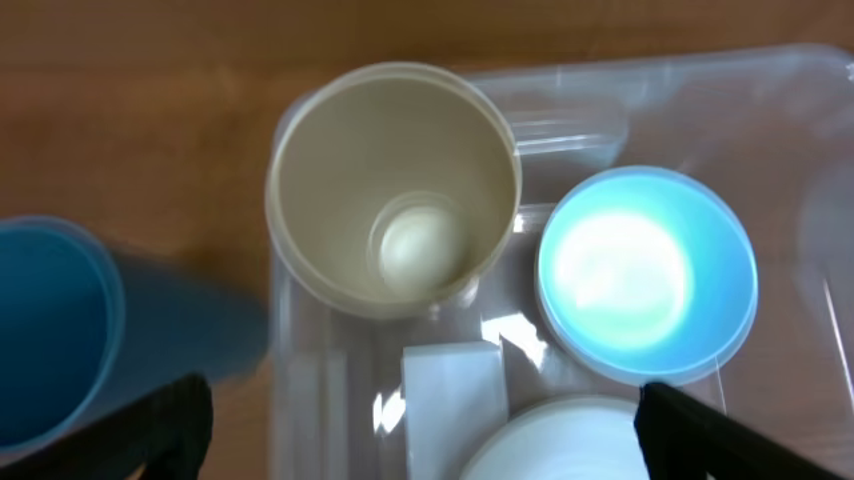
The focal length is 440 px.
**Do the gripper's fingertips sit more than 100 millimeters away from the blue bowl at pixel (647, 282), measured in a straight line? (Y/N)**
Y

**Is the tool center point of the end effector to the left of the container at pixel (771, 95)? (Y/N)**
Y

